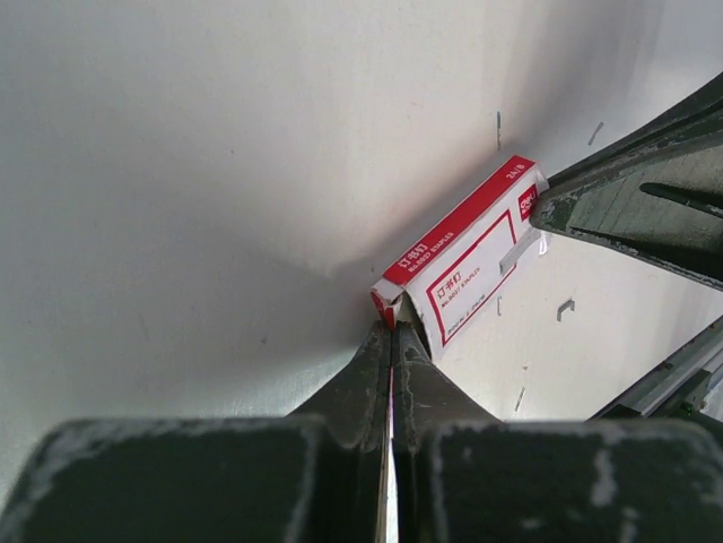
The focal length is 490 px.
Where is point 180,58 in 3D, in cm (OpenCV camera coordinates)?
(-3.4, -4.1, 9.6)

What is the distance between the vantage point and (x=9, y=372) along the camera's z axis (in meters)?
0.093

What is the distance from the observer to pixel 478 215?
0.149 meters

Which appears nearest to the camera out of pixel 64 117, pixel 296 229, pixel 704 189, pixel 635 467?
pixel 635 467

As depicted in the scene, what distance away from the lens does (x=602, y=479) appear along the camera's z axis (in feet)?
0.098

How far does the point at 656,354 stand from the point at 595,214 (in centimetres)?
27.3

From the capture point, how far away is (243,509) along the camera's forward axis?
31 mm

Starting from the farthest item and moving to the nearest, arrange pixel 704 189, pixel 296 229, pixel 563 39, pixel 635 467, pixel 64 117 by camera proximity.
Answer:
1. pixel 563 39
2. pixel 704 189
3. pixel 296 229
4. pixel 64 117
5. pixel 635 467

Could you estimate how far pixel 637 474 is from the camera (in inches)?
1.18

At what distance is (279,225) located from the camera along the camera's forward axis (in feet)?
0.393

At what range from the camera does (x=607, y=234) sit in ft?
0.524

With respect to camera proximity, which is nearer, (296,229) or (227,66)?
(227,66)

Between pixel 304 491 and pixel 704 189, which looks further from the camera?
pixel 704 189

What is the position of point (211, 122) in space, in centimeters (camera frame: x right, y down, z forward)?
(-3.1, -3.1, 10.3)

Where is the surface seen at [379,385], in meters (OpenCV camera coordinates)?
(0.004, 0.022, 0.094)

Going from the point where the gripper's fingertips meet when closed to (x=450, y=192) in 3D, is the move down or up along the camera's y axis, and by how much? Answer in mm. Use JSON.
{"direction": "up", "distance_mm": 44}

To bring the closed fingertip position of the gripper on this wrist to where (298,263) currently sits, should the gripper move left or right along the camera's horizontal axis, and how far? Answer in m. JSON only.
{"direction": "left", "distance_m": 0.025}

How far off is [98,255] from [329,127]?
0.191ft

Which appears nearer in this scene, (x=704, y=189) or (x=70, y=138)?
(x=70, y=138)

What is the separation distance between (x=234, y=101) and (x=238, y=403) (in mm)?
73

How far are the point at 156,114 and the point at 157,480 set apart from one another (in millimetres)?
81

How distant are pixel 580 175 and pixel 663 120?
1.25 inches

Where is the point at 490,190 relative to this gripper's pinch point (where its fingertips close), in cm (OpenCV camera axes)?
(3.3, -4.5, 0.6)

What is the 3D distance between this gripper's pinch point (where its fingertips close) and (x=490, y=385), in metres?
0.082

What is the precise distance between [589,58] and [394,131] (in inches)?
4.13

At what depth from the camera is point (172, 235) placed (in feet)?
0.343

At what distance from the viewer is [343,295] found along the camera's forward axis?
0.457 ft
